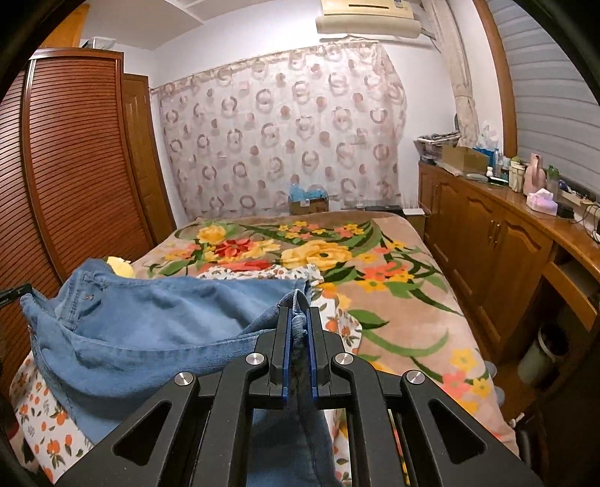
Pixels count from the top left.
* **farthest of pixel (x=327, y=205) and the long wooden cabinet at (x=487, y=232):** pixel (x=327, y=205)
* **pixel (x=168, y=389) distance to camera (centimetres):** 6
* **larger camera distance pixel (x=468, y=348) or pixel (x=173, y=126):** pixel (x=173, y=126)
